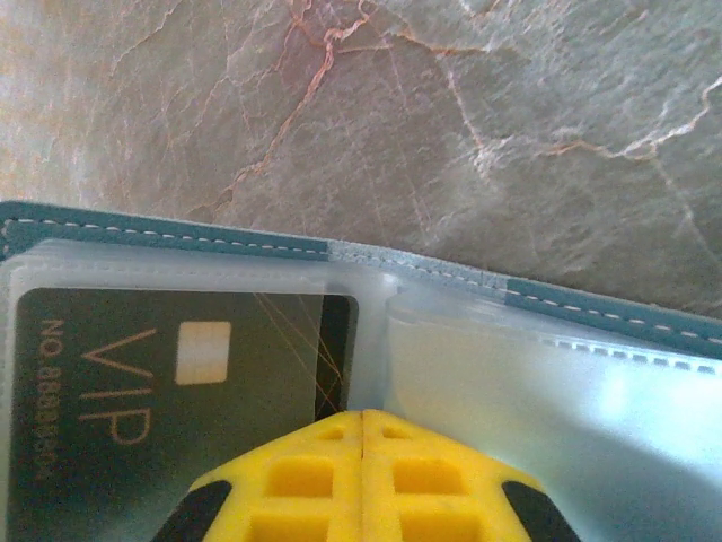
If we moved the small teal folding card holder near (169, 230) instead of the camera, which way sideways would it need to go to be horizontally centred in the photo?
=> Right
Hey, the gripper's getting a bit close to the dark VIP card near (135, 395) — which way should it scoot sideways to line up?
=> Left
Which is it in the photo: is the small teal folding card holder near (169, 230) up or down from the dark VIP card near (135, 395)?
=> Up
